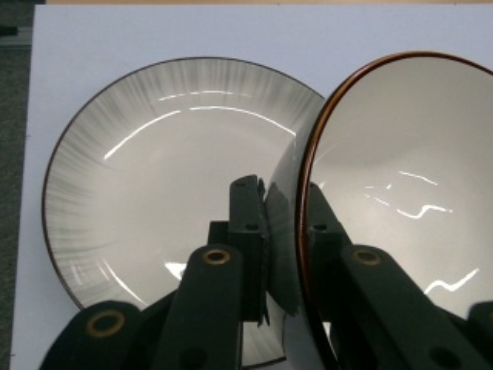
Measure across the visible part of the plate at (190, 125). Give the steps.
Physical size ≈ 16.3 cm
Edge pixels: (60, 277), (245, 62)
Size in the image = sqrt((245 - 60)^2 + (277 - 62)^2) = 284 px
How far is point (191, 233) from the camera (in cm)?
19.0
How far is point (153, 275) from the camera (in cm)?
17.6
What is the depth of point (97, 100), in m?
0.188
